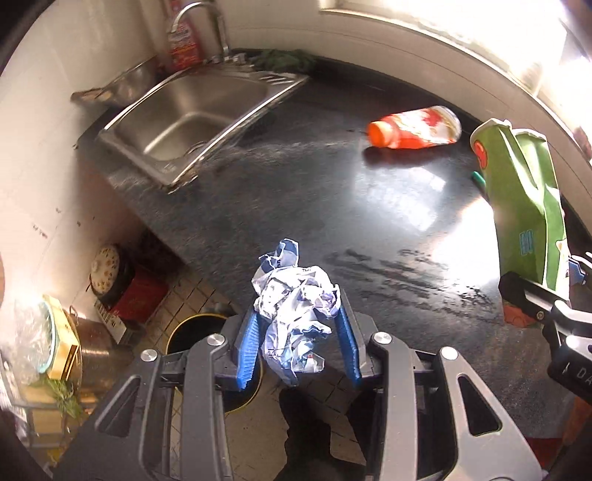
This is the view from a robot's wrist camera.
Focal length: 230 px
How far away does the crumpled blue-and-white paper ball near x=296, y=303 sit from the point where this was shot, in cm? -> 10 cm.
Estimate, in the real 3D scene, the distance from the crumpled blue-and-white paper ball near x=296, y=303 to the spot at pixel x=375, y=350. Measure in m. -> 0.04 m.
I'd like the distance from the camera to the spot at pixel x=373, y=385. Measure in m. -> 0.06 m.
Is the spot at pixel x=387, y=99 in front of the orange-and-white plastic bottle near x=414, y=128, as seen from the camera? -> No.
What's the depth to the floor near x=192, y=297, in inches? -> 39 in.
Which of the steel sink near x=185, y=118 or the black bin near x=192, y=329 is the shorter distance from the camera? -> The black bin.
